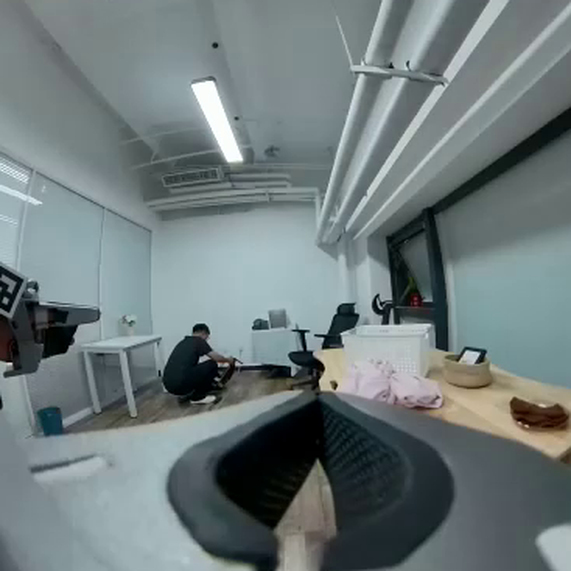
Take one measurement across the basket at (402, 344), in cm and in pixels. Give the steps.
Real size: about 34.8 cm
Opposite edges: (344, 350), (428, 350)
Size in the image = 428 - 344 = 84 px
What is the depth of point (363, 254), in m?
3.07
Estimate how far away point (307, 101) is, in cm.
238.8
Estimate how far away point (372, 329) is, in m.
1.19
